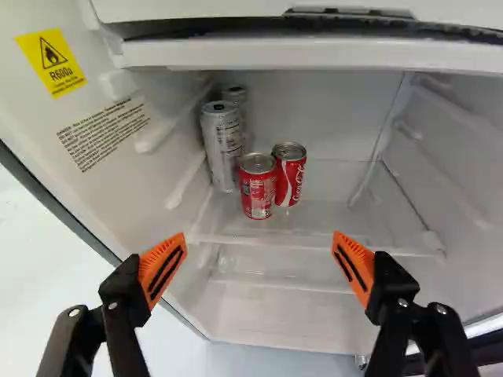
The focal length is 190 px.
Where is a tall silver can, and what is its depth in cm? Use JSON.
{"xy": [221, 126], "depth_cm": 28.6}
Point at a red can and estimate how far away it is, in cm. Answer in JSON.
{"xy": [291, 155], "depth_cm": 29.4}
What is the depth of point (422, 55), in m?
0.13
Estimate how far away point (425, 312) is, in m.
0.10
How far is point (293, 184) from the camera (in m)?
0.32
